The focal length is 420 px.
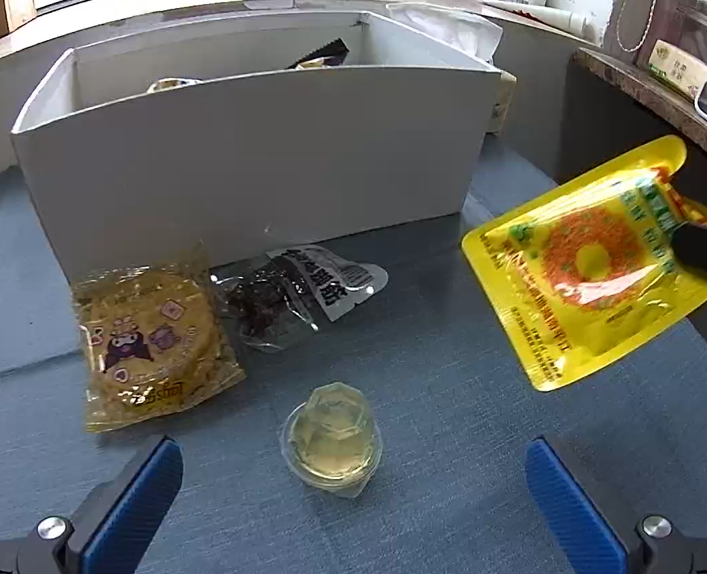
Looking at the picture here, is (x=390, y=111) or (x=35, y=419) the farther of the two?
(x=390, y=111)

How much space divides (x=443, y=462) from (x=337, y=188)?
0.168 meters

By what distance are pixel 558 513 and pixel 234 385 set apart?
6.26 inches

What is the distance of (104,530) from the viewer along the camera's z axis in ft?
0.203

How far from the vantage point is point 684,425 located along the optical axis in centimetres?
19.9

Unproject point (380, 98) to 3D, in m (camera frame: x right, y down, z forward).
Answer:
(0.015, -0.106, 0.218)

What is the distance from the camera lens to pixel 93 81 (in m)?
0.286

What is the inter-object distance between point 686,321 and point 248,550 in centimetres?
35.8

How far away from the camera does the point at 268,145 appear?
0.689ft

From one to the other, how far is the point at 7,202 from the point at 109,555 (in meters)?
0.394

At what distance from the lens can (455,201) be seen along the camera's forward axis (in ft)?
1.015

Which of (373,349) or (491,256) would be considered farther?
(373,349)

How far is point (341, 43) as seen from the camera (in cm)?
25.9

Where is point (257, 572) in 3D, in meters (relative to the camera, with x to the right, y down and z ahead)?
(-0.039, 0.115, 0.137)

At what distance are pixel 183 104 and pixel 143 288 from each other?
10.1 centimetres

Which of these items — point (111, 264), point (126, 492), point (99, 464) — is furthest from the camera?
point (111, 264)

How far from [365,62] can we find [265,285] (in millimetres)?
282

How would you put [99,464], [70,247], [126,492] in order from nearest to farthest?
1. [126,492]
2. [99,464]
3. [70,247]

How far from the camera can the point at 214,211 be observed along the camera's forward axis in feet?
0.730

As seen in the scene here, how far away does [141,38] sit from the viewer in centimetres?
28.4

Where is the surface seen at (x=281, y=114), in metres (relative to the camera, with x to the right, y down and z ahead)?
(-0.037, -0.089, 0.200)

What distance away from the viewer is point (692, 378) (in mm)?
227

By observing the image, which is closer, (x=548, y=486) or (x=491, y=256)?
(x=548, y=486)
